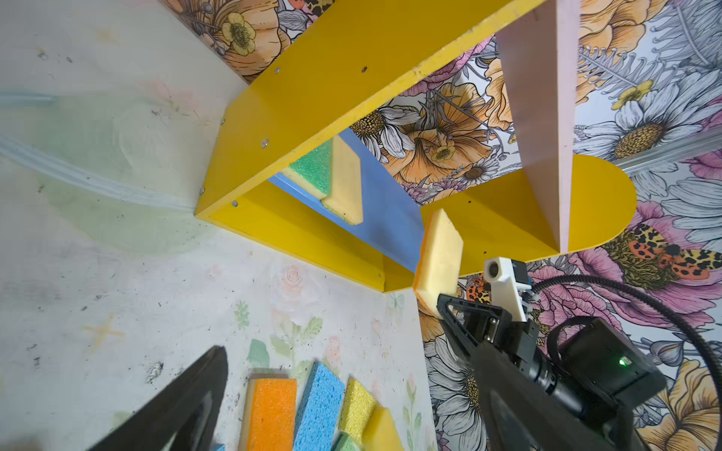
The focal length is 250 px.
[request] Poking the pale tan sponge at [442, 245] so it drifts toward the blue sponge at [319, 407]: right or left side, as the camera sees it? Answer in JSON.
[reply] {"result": "right"}
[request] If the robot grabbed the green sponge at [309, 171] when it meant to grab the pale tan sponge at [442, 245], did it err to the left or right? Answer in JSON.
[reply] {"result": "left"}
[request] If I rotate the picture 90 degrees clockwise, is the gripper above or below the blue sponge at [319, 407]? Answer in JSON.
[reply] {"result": "below"}
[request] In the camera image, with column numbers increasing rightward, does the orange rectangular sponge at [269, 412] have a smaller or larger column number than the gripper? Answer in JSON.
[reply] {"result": "smaller"}
